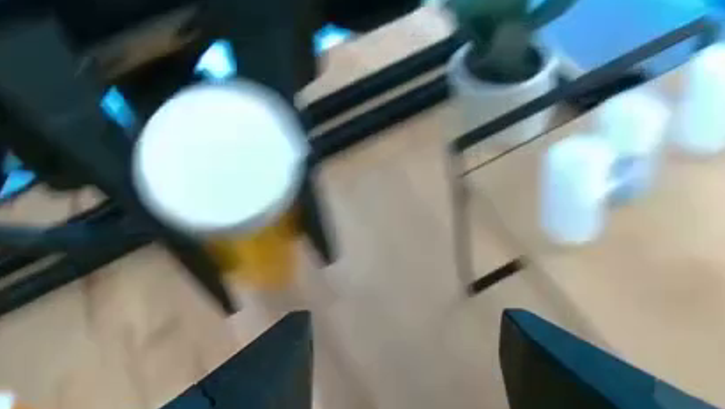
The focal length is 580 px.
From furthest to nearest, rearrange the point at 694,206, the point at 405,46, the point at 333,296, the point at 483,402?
the point at 405,46, the point at 333,296, the point at 483,402, the point at 694,206

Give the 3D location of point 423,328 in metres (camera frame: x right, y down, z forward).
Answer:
(0.051, 0.104, 0.478)

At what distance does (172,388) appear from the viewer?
48.8cm

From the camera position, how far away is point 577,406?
7.5cm

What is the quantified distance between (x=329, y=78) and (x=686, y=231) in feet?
1.564

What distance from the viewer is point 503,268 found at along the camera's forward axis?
1.638ft

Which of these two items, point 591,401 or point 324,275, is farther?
point 324,275

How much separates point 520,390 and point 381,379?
0.381m

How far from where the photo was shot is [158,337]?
1.718 feet

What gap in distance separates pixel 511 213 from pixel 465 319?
15.0cm

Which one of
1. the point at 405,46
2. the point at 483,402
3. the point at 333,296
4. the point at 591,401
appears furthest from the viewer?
the point at 405,46

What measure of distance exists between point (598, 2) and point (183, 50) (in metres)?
2.191

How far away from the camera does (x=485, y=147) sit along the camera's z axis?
399mm

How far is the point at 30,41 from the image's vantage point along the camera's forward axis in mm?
130

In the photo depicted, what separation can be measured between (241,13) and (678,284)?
0.272 metres

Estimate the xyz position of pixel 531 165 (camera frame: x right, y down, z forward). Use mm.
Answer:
(110, -25, 375)

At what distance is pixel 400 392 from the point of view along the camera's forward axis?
1.468 feet

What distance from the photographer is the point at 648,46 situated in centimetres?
38.5

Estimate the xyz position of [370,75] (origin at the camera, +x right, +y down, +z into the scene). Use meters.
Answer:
(0.009, -0.150, 0.680)

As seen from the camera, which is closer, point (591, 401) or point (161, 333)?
point (591, 401)

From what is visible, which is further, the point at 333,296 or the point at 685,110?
the point at 333,296

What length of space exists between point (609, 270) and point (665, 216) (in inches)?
1.96

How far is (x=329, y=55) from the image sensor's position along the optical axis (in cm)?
73.8
